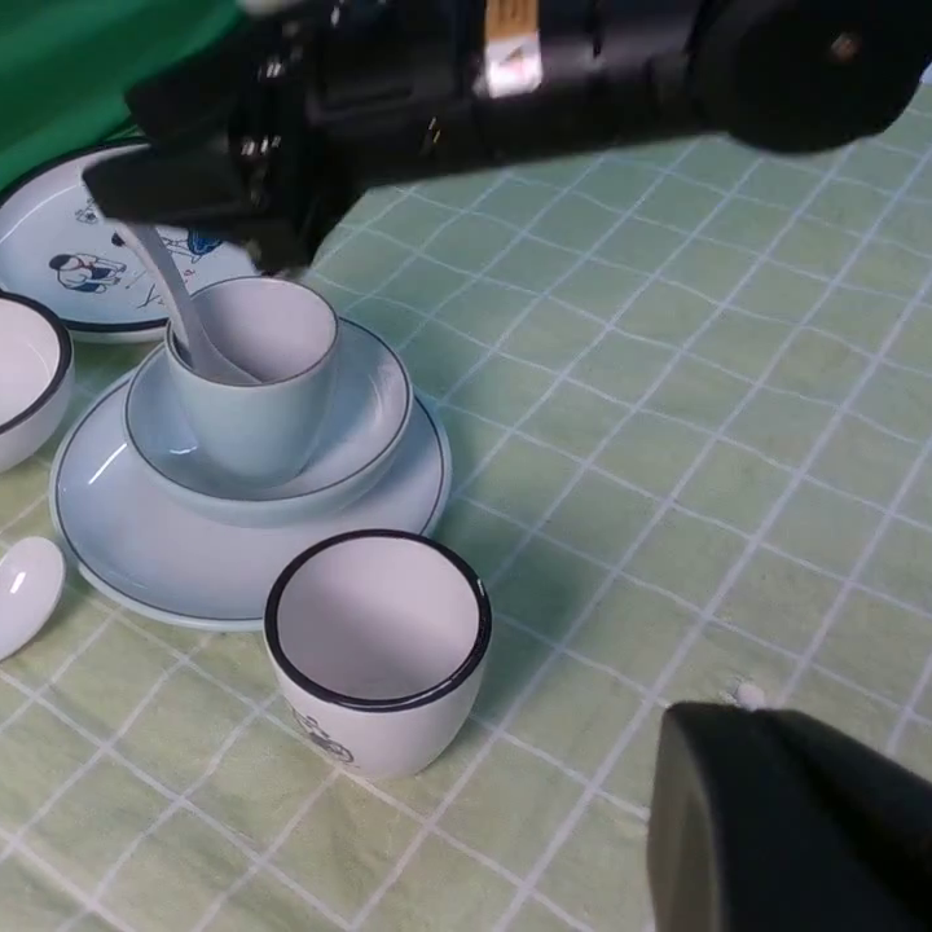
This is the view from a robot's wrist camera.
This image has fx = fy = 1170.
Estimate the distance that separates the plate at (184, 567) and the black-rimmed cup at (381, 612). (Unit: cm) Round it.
About 11 centimetres.
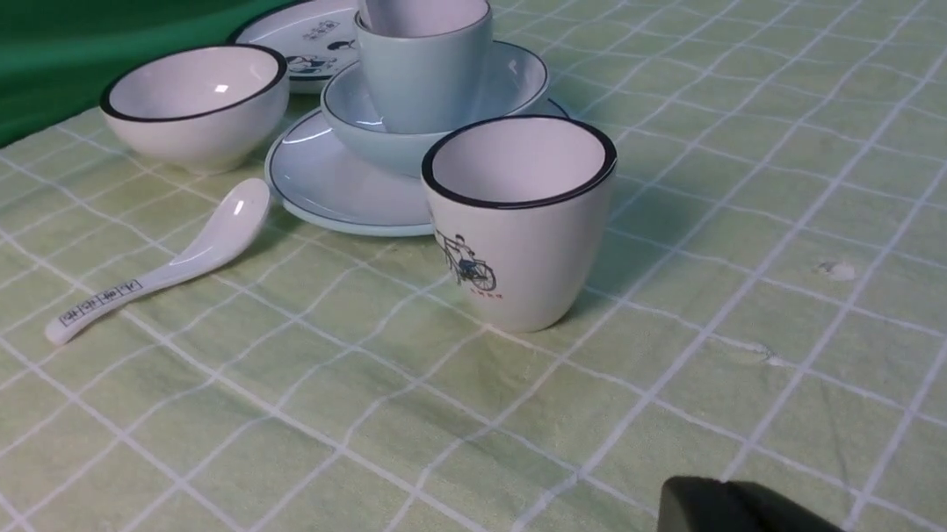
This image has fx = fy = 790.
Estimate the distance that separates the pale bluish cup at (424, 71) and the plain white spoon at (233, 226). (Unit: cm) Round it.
About 13 centimetres.
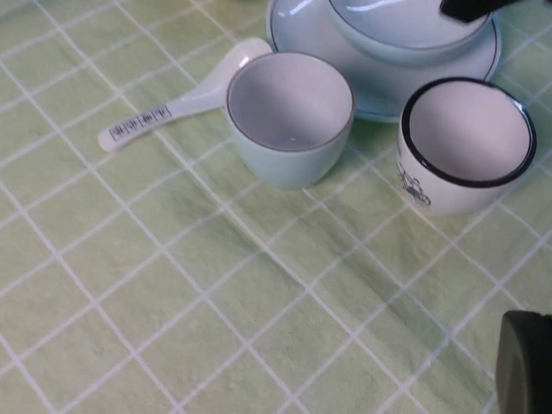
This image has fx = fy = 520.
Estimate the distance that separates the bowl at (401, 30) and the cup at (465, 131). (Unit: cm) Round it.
About 14 centimetres.
